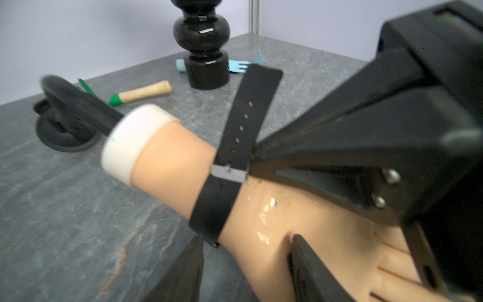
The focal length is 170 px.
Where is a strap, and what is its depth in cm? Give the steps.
Position in the image: (260, 81)
Endpoints: (203, 237), (266, 67)
Apparent size = √((266 − 203)² + (237 − 67)²) = 181 px
Real size ≈ 8.9 cm
Distance = focal length × real size / apparent size = 170 × 8.9 / 181 = 8.4 cm
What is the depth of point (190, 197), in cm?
9.1
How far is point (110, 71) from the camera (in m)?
0.434
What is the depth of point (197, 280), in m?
0.087
